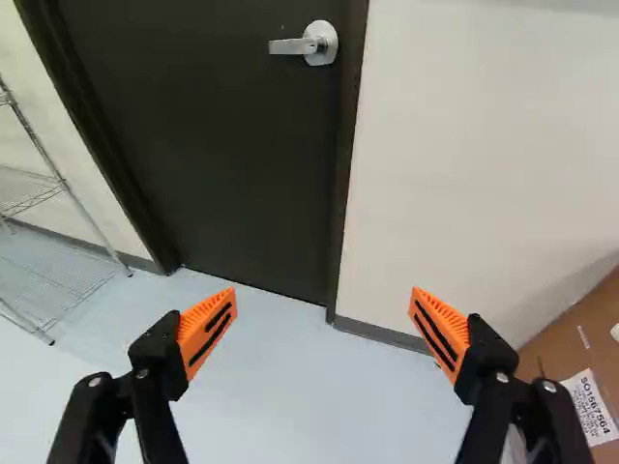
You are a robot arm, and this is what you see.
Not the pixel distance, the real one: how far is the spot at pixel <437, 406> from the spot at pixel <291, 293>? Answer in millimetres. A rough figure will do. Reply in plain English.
The distance separating the spot at pixel <437, 406> and the spot at pixel <291, 293> is roughly 735 mm.
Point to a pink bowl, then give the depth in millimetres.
I don't see the pink bowl anywhere in the frame.
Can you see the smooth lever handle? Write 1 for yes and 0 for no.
1
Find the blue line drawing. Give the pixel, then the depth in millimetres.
I don't see a blue line drawing.
